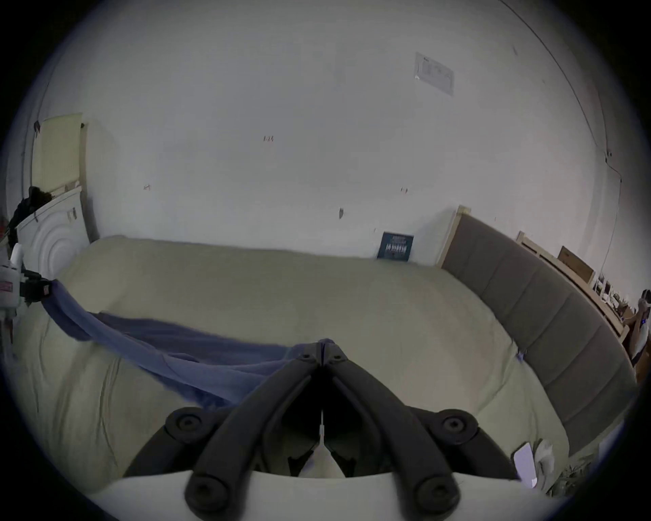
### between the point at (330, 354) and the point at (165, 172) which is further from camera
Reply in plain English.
Comparing the point at (165, 172) and the point at (330, 354), the more distant object is the point at (165, 172).

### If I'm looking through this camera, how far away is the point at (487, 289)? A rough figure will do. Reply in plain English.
The camera sees the point at (487, 289) at a depth of 58 centimetres.

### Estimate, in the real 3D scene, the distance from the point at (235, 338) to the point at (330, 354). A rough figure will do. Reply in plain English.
As the crow flies, the point at (235, 338) to the point at (330, 354) is 38 centimetres.

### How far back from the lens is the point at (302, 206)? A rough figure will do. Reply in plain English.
From where the picture was taken, the point at (302, 206) is about 79 centimetres away.

